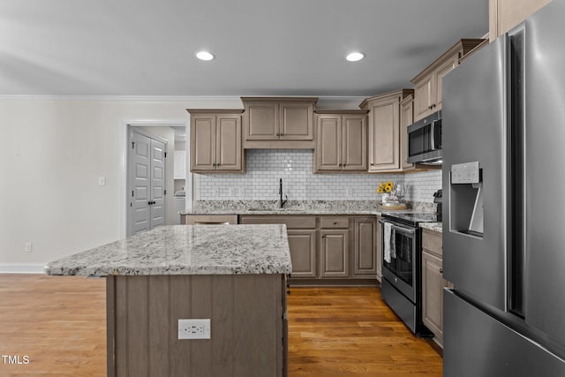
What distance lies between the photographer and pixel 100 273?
107 cm

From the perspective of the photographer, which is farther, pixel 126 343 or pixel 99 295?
pixel 99 295

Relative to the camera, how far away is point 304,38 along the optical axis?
2682 millimetres

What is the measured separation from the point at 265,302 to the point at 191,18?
2222 mm

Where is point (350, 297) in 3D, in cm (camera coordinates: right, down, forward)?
(74, 120, 343)

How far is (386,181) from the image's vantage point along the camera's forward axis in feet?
14.4

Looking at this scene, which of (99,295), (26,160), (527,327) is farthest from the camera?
(26,160)

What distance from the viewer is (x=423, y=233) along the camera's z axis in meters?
2.51

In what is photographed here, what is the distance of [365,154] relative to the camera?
4.07 metres

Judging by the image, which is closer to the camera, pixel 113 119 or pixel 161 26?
pixel 161 26

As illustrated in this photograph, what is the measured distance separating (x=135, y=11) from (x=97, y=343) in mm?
2508

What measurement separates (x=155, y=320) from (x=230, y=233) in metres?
0.81

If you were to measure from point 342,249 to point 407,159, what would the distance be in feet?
4.30

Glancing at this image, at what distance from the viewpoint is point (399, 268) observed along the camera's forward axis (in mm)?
2902

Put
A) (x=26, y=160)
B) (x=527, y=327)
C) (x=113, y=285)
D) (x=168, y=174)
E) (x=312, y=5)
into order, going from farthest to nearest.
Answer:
1. (x=168, y=174)
2. (x=26, y=160)
3. (x=312, y=5)
4. (x=113, y=285)
5. (x=527, y=327)

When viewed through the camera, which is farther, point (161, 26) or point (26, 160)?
point (26, 160)

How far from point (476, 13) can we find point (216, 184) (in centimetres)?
339

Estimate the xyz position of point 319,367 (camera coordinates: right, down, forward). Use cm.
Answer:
(24, 119, 206)

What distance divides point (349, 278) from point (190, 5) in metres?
3.21

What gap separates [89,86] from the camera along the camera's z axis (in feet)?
13.0

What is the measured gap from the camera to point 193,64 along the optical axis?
3256 millimetres

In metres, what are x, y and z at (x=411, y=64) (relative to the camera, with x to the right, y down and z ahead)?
(1.35, -1.29, 3.27)

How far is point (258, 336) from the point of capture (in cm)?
114
